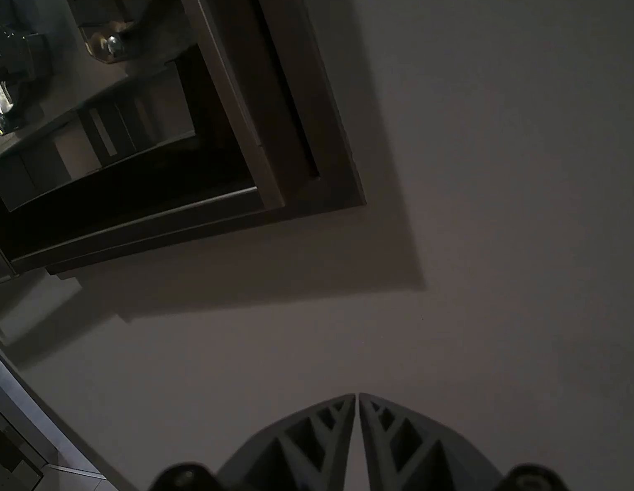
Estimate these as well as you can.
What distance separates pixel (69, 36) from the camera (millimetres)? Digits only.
234
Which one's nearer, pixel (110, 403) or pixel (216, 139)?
pixel (216, 139)
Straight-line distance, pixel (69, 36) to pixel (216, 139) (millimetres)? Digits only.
117
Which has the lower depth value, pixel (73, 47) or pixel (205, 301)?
pixel (73, 47)
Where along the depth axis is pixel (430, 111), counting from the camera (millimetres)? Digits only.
224
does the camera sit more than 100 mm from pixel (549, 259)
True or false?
True.
